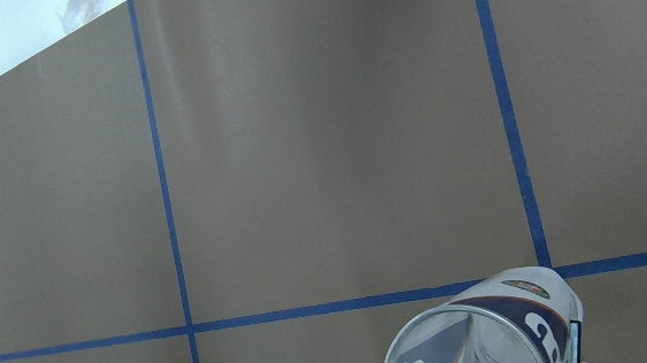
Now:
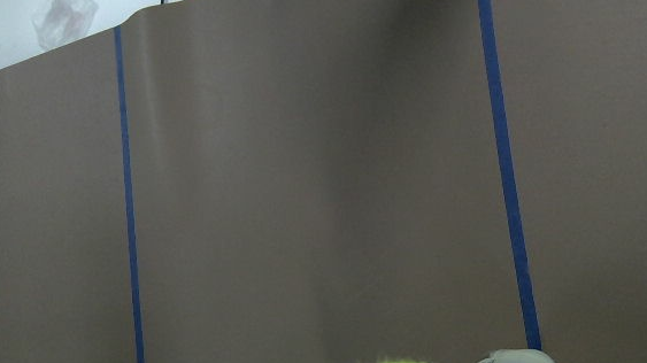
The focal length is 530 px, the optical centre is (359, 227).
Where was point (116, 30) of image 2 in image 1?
[130, 2]
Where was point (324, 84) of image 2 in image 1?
[323, 23]
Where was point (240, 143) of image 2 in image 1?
[252, 91]
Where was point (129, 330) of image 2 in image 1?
[172, 278]
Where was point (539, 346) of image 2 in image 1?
[544, 242]
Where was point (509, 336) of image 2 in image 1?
[516, 236]
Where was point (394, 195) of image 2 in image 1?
[397, 119]
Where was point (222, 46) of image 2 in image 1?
[226, 2]
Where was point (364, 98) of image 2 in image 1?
[361, 30]
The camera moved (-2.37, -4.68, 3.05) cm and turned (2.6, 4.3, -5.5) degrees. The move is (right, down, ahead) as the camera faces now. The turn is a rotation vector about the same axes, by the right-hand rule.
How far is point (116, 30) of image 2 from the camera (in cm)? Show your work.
Match in image 1: (130, 2)
Lens distortion: small
Without the rotation = (130, 2) rotated by (-2.6, -4.3, 5.5) degrees = (108, 0)
Shift in y = 0 − 30 = -30 px
Pixels from centre = 0 − 227 = -227 px
Depth = (focal length × move down − pixels from centre × move ahead) ÷ shift = (530 × (-4.68) − (-227) × 3.05) ÷ (-30) = (-2480.4 − (-692.35)) ÷ (-30) = -1788.05 ÷ (-30) = 59.6 cm
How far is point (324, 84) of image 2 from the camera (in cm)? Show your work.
Match in image 1: (323, 23)
Lens distortion: small
Without the rotation = (323, 23) rotated by (-2.6, -4.3, 5.5) degrees = (302, 45)
Shift in y = 45 − 84 = -39 px
Pixels from centre = 45 − 227 = -182 px
Depth = (focal length × move down − pixels from centre × move ahead) ÷ shift = (530 × (-4.68) − (-182) × 3.05) ÷ (-39) = (-2480.4 − (-555.1)) ÷ (-39) = -1925.3 ÷ (-39) = 49.4 cm
